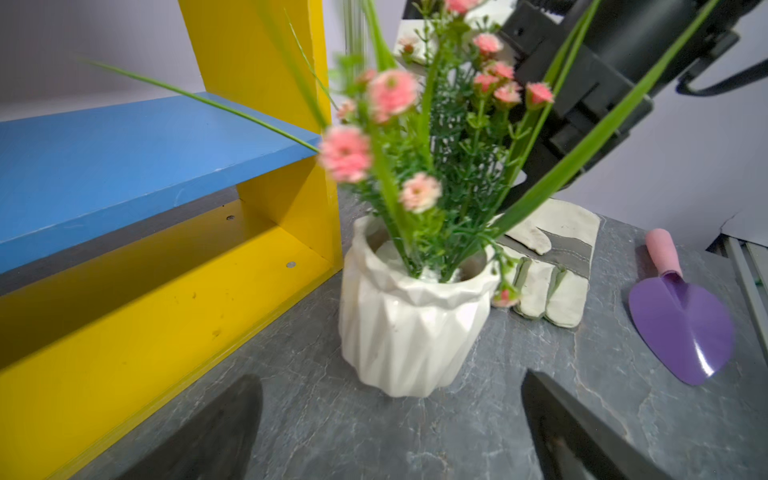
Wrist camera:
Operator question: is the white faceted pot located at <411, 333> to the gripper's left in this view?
no
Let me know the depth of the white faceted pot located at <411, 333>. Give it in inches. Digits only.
5.1
